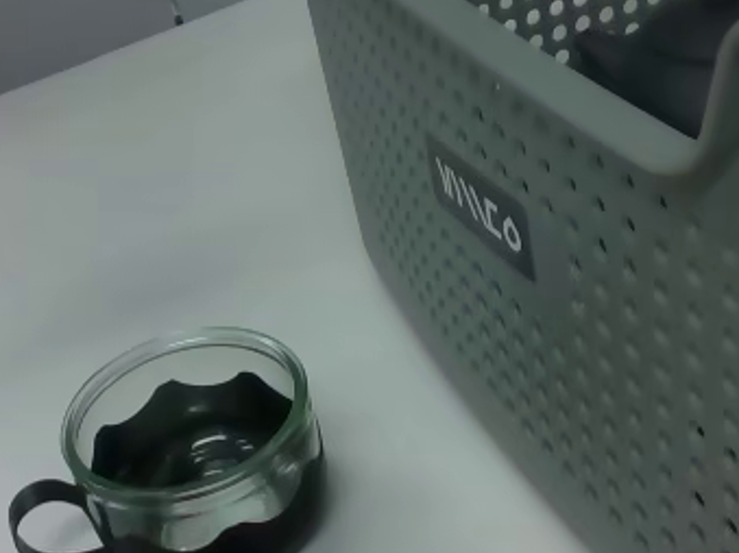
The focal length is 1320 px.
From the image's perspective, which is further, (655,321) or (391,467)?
(391,467)

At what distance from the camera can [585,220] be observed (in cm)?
28.8

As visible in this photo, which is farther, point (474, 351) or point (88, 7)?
point (88, 7)

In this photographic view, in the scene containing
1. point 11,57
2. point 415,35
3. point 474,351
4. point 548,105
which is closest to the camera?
point 548,105

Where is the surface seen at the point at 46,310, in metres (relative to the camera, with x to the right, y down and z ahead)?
(-0.130, 0.013, 0.522)

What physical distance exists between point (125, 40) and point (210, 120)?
219mm

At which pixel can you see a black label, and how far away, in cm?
(480, 227), 34.4 cm

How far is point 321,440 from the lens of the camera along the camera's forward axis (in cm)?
39.7

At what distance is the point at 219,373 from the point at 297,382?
43 millimetres

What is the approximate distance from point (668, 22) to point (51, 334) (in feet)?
0.859

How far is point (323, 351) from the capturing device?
469 mm

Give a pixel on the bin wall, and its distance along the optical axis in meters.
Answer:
(587, 264), 0.295 meters

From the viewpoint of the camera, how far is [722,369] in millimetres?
262

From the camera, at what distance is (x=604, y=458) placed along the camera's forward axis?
1.072ft

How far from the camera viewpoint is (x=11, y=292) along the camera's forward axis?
0.538 meters

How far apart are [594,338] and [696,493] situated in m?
0.041

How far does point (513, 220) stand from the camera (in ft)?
1.062

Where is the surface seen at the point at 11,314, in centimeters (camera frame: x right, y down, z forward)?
(-14.5, 1.5, 52.6)

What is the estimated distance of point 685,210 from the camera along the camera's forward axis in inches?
9.90
